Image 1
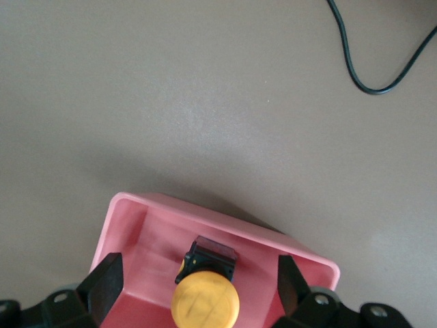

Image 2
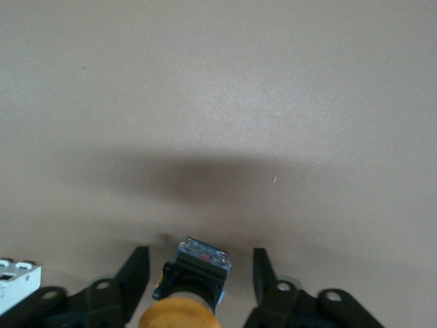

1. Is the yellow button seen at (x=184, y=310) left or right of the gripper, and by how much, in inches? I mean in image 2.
Should be 0.2in left.
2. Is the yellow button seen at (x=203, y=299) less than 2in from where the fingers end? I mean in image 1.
Yes.
